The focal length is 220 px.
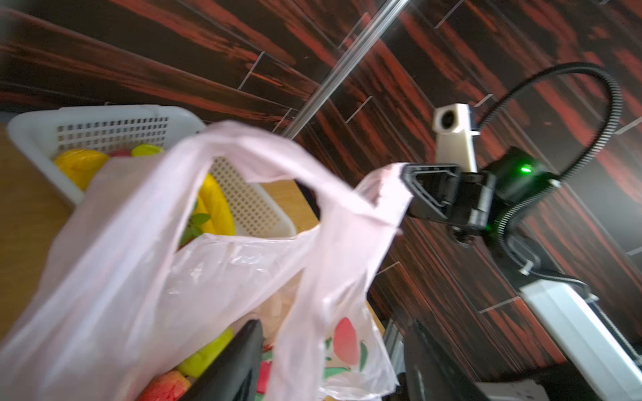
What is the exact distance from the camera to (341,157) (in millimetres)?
773

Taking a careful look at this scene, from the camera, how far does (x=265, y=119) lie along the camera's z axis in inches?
28.69

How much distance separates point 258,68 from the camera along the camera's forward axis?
547mm

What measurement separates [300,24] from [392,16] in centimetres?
29.8

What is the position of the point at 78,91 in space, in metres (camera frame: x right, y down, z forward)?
(-0.425, -0.178, 0.379)

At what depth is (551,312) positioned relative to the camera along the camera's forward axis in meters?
0.31

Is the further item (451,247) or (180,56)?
(451,247)

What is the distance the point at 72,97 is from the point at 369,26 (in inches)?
27.14

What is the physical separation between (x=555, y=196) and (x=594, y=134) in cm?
14.0

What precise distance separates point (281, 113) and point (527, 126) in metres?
0.68

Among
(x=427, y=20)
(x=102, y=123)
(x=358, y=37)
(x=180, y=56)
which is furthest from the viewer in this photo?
(x=358, y=37)

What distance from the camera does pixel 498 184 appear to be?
11.90 inches

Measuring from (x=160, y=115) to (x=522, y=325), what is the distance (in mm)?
973

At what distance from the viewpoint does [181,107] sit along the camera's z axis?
510 millimetres

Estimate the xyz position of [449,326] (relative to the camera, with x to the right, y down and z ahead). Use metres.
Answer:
(0.360, 0.348, 0.686)

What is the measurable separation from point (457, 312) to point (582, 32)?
693 millimetres

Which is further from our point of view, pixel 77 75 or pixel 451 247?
pixel 451 247

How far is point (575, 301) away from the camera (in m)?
0.30

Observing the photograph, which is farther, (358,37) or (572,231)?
(358,37)

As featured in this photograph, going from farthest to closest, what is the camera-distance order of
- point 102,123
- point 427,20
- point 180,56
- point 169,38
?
point 427,20, point 180,56, point 169,38, point 102,123

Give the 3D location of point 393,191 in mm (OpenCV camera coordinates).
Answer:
(66, -12, 242)

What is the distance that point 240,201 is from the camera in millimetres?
515

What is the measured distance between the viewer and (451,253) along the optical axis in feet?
2.15
